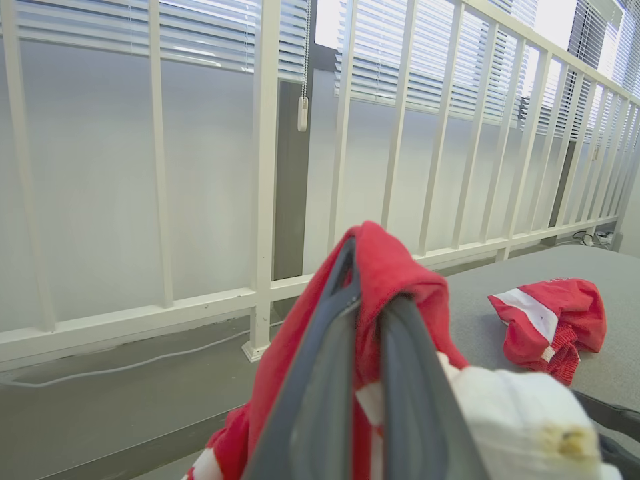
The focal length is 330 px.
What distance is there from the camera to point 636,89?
2066mm

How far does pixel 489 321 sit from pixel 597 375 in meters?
0.166

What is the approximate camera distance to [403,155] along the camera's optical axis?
1.131 m

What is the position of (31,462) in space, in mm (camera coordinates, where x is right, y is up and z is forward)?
(-479, -370, 565)

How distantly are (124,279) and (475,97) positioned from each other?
1301 mm

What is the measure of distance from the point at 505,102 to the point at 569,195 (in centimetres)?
103.9

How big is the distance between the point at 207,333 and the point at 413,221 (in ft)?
2.683

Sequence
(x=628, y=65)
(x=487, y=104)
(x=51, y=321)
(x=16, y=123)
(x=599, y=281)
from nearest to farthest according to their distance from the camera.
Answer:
(x=16, y=123) → (x=51, y=321) → (x=599, y=281) → (x=487, y=104) → (x=628, y=65)

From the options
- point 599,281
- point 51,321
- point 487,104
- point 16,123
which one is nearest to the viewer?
point 16,123

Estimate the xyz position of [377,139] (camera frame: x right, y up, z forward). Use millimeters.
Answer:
(203, 353, 1117)

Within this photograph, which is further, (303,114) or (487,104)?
(487,104)

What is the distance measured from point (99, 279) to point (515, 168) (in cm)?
168.8

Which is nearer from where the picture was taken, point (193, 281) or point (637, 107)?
point (193, 281)

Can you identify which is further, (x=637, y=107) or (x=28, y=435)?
(x=637, y=107)

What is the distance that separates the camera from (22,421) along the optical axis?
0.640 m

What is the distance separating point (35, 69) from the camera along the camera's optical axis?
0.667 meters

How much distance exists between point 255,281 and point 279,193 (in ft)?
0.996

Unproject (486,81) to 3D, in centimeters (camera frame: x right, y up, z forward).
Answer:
(61.4, 58.8, 112.1)

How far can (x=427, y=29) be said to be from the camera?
958 mm

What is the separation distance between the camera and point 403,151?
1.125 meters

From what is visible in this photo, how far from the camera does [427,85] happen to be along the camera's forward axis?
103.9 cm

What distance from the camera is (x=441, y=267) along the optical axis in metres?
1.189

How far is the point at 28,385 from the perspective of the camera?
723 millimetres
